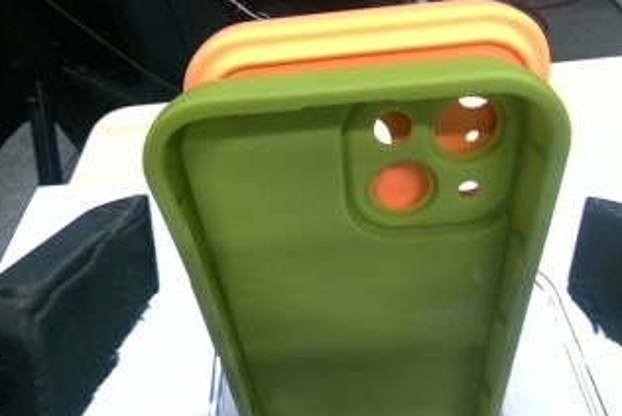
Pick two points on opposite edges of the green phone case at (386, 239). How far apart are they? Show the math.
Physical size: about 7.3 cm
Endpoints: (174, 239), (544, 239)
Size in the image = 544 - 174 = 370 px
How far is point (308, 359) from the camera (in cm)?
12.0
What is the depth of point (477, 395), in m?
0.13
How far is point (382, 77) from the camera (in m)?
0.07
